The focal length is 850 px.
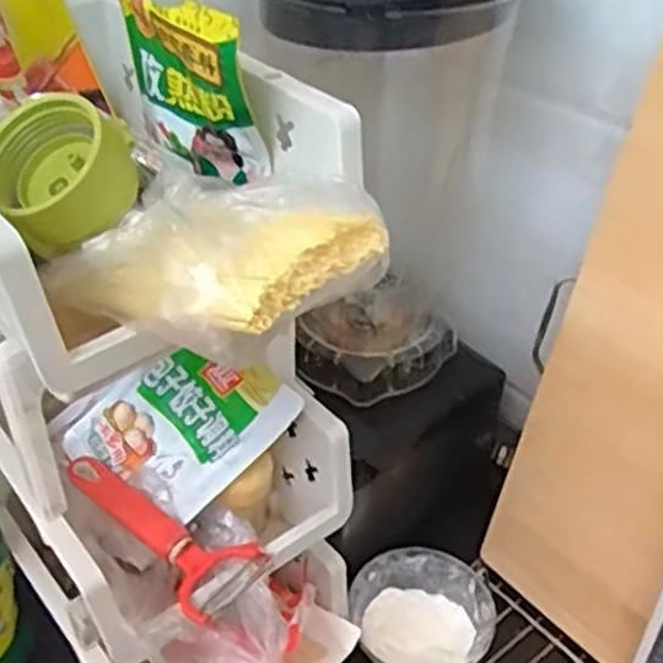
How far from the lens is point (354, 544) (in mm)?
758

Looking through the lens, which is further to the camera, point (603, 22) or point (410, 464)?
point (410, 464)

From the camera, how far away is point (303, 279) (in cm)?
36.9

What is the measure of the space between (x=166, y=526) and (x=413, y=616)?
0.907 ft

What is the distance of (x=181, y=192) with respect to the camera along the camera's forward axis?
426 millimetres

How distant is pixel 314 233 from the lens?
38.1 centimetres

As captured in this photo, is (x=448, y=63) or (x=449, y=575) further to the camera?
(x=449, y=575)

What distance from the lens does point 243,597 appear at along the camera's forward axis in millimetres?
538

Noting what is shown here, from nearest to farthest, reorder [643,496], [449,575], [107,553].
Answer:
[107,553]
[643,496]
[449,575]

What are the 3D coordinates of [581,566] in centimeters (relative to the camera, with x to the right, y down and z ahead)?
(21.1, 19.8, 73.3)

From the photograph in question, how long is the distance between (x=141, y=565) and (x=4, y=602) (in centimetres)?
16.5

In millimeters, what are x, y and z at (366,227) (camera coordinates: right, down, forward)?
(17, -49, 404)

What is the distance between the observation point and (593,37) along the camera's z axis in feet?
2.094

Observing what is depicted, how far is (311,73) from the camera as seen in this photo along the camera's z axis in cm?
74.9

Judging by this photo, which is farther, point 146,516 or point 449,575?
point 449,575

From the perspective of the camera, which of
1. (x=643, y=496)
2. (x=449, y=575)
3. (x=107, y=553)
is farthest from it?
(x=449, y=575)

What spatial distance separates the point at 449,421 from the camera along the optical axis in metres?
0.772

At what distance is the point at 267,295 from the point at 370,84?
48.5cm

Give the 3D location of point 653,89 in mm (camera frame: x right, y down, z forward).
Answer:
(221, -166, 588)

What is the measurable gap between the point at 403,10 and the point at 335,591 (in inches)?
17.22

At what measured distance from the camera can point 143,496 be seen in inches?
23.32

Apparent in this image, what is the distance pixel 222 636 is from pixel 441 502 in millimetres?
370

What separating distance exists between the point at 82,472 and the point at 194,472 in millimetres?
89
